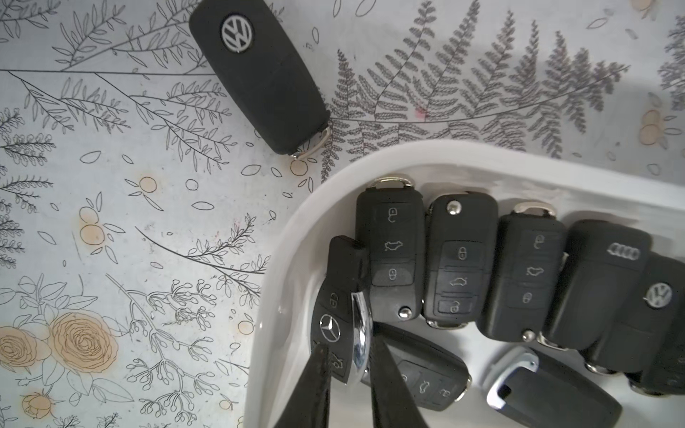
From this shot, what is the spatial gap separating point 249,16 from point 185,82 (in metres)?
0.046

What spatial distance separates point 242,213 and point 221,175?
0.021 metres

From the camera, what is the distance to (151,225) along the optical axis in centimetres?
13.0

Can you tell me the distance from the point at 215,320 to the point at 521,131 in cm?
19.5

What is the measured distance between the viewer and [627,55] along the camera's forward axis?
0.384 ft

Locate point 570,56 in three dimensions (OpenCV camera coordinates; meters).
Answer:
(0.109, -0.073, 0.117)

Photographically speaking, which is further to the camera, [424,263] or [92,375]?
[92,375]

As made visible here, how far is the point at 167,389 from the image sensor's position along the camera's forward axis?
0.497 feet

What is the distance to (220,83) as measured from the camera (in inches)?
4.58

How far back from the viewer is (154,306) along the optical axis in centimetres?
14.0

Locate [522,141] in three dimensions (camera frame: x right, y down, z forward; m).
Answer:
(0.091, -0.036, 0.125)

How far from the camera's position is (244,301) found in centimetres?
14.0

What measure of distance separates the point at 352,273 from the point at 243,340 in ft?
0.283

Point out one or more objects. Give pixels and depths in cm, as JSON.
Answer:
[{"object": "black key fobs", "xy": [460, 259], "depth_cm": 11.6}, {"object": "floral-printed table covering", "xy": [111, 185], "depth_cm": 12.5}, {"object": "star badge", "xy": [330, 330], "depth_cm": 12.3}]

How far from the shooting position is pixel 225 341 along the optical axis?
0.477 feet

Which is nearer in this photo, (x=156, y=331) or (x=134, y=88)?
(x=134, y=88)

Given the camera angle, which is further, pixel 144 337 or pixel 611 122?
pixel 144 337

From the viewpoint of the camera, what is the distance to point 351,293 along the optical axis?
0.115 m
